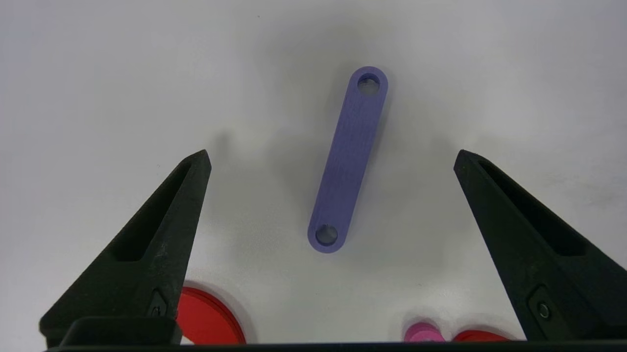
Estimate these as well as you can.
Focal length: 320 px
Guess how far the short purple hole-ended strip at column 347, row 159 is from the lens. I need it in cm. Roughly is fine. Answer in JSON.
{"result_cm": 14}
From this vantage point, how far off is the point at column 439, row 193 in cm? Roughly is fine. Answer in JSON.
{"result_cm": 15}
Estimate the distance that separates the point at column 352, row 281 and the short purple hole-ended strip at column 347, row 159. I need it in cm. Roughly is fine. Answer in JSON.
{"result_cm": 6}
